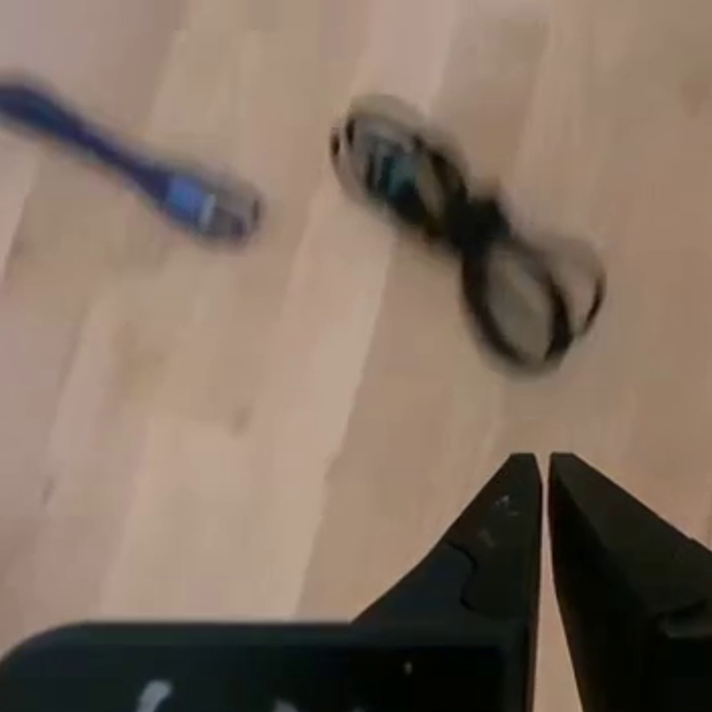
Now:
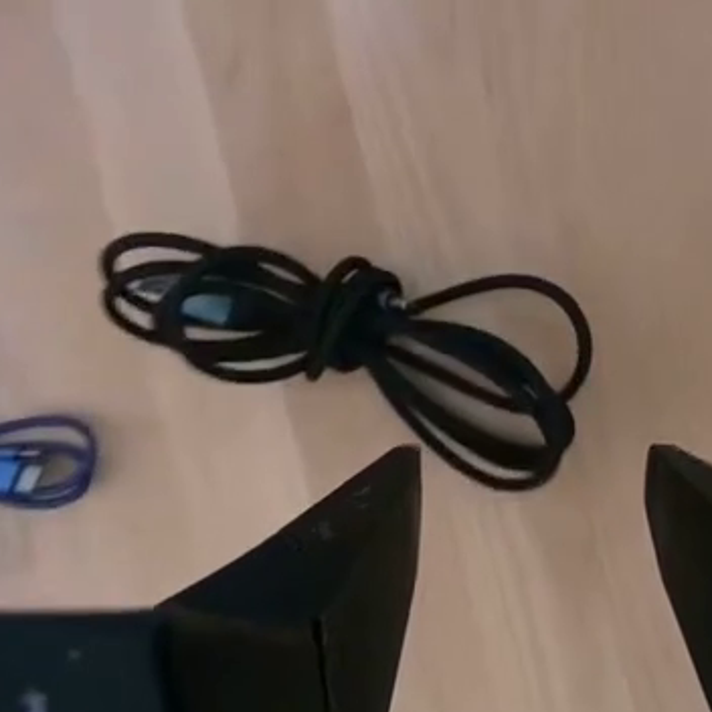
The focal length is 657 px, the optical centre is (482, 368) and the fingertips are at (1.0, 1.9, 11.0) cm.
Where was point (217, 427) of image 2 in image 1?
[341, 239]
